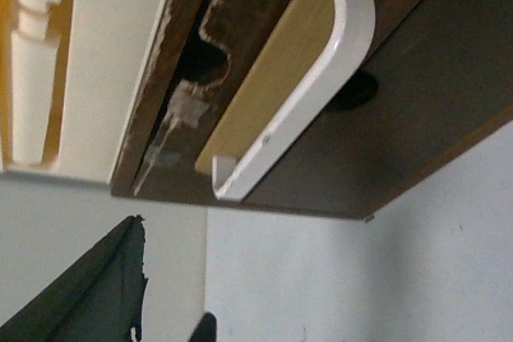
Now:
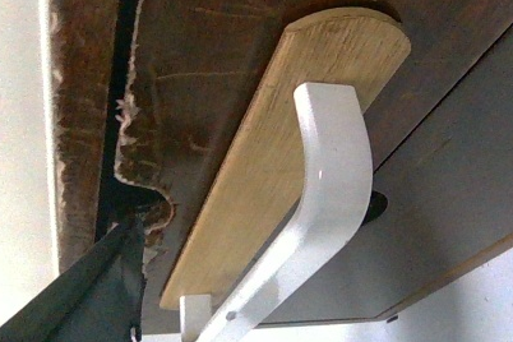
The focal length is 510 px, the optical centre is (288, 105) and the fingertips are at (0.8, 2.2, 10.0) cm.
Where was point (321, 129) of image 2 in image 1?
out of view
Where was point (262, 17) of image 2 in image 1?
out of view
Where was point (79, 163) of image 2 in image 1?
[181, 17]
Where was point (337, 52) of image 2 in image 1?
out of view
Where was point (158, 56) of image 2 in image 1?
out of view
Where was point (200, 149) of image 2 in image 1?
[261, 16]
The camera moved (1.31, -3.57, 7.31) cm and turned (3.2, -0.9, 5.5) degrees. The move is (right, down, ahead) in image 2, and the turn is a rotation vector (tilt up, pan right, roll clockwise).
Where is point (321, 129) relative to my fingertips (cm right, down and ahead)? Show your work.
Match in image 1: out of view, so can't triangulate
Estimated depth: about 10.7 cm
Right of the camera = (x - centre x) * depth / focal length = (321 - 288) * 10.7 / 510 = 0.7 cm
Down from the camera = (y - centre y) * depth / focal length = (129 - 105) * 10.7 / 510 = 0.5 cm
From the fingertips = (right, down, depth) - fingertips = (0.7, 0.5, 10.7) - (0.8, 2.2, 10.0) = (-0.1, -1.7, 0.7) cm
Between the fingers? maybe
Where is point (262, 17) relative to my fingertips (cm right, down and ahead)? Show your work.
Match in image 1: out of view, so can't triangulate
Estimated depth: about 10.0 cm
Right of the camera = (x - centre x) * depth / focal length = (262 - 288) * 10.0 / 510 = -0.5 cm
Down from the camera = (y - centre y) * depth / focal length = (17 - 105) * 10.0 / 510 = -1.7 cm
From the fingertips = (right, down, depth) - fingertips = (-0.5, -1.7, 10.0) - (0.8, 2.2, 10.0) = (-1.3, -3.9, 0.0) cm
Between the fingers? no
